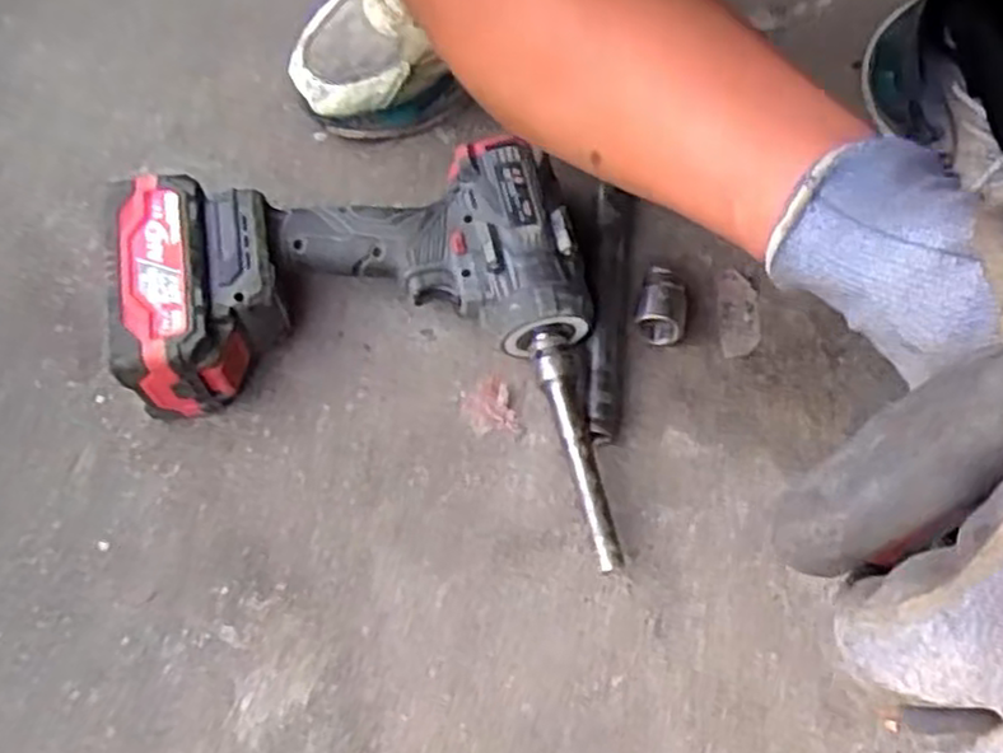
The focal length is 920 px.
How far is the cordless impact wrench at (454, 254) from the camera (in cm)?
49.1
